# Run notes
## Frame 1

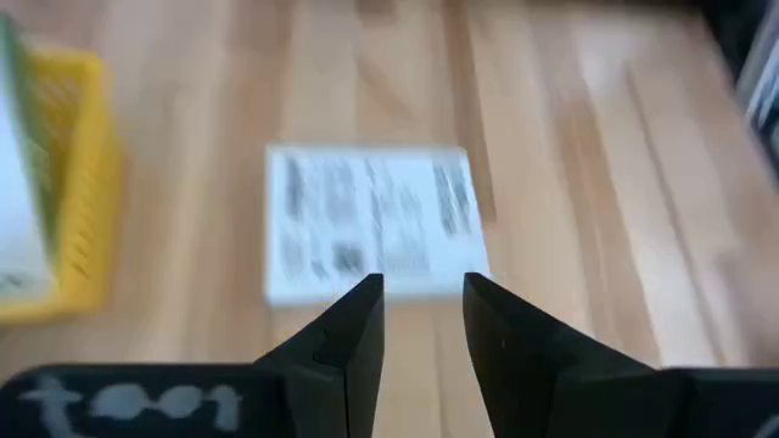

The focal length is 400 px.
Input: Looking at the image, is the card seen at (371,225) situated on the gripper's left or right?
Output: I'm going with left.
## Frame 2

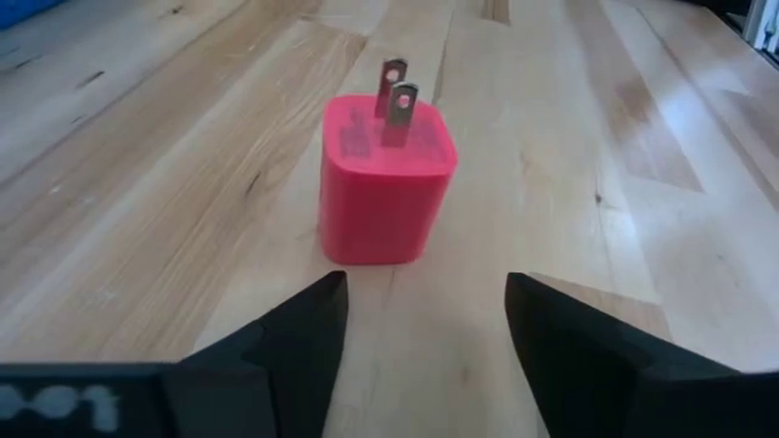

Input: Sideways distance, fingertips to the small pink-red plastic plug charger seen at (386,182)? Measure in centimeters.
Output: About 1.1 centimeters left, I think.
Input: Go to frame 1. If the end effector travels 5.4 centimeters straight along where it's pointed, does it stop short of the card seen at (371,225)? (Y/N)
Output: Y
